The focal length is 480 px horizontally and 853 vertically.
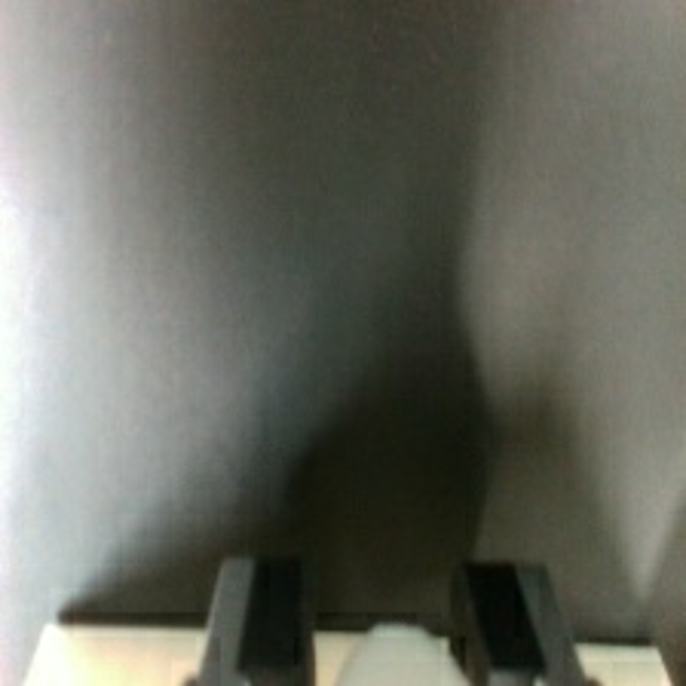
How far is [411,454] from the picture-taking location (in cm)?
8.3

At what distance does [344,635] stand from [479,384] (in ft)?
0.12

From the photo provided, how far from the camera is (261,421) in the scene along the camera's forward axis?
80mm

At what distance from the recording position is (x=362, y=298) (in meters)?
0.07

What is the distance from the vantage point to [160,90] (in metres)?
0.06

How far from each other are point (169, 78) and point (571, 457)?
0.07 metres

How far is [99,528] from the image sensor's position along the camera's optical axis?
8.5 centimetres

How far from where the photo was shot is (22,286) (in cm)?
7.1

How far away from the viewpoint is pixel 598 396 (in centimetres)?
8.1

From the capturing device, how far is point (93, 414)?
3.07 inches

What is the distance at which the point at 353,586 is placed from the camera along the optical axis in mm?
92

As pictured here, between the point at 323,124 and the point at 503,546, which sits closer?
the point at 323,124

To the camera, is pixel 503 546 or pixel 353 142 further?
pixel 503 546

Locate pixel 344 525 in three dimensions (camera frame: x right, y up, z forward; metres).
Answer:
(-0.001, -0.019, 0.087)

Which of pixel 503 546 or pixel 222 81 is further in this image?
pixel 503 546

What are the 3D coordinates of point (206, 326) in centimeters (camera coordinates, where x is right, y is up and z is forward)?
(-2.2, 0.1, 7.4)

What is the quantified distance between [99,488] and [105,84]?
0.131ft

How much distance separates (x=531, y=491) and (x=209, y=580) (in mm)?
59

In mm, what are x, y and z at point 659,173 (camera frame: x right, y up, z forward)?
(45, 13, 69)

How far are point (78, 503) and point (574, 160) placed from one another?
85 millimetres

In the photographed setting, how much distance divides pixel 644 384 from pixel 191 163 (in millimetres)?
74
